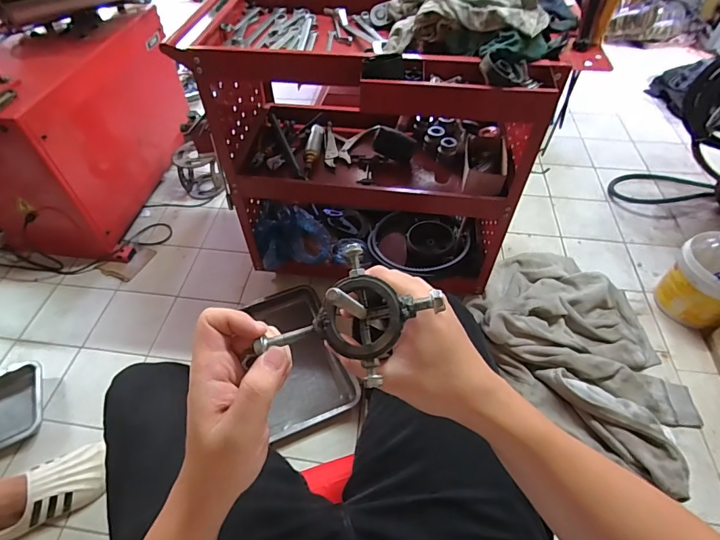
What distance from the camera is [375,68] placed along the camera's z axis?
630mm

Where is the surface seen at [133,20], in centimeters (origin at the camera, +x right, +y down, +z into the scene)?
(-71.0, -77.9, 120.6)

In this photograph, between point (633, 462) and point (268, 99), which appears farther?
point (268, 99)

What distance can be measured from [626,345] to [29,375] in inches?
60.05

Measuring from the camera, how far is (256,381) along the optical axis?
0.232 m

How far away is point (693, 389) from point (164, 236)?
152.7cm

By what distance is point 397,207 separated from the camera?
110.8cm

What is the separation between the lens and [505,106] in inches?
43.50

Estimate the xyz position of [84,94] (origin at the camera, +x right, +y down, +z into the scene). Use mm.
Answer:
(-829, -527, 1157)

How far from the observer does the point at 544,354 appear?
3.285 feet

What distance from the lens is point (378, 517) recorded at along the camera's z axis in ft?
1.360

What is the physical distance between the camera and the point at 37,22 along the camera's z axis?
1040 millimetres

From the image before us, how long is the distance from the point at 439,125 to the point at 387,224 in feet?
1.009

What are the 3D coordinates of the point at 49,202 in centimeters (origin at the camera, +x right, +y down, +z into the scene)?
(-89.8, -19.6, 111.6)

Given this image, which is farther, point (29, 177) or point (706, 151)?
point (706, 151)

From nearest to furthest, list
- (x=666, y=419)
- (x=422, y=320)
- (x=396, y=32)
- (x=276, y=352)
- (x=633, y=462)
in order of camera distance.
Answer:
(x=276, y=352), (x=422, y=320), (x=396, y=32), (x=633, y=462), (x=666, y=419)

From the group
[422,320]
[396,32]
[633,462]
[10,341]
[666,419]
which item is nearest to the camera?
[422,320]

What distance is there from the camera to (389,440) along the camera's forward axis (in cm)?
47.8

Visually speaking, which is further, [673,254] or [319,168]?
[673,254]

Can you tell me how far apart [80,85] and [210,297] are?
2.414ft

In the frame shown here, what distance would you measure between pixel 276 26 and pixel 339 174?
1.145 ft

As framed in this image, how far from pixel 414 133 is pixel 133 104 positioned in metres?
0.928

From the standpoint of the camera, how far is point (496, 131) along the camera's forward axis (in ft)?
3.356
